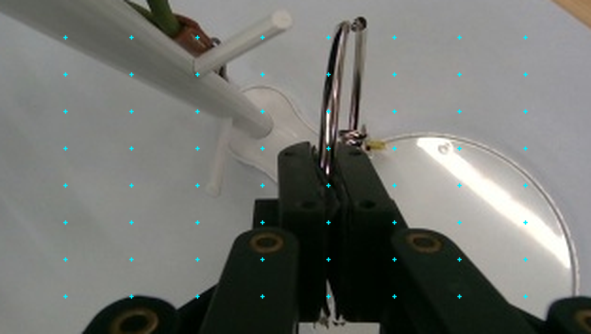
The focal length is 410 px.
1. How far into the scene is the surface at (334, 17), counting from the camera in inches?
About 11.6 inches
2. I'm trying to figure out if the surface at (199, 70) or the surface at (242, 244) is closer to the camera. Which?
The surface at (242, 244)
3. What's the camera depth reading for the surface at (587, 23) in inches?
About 10.9 inches
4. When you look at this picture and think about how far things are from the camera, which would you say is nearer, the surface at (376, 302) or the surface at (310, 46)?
The surface at (376, 302)
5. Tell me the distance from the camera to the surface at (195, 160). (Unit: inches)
About 12.2 inches
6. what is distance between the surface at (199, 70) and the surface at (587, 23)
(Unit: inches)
About 10.6 inches
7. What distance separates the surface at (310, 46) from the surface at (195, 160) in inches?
About 4.8 inches
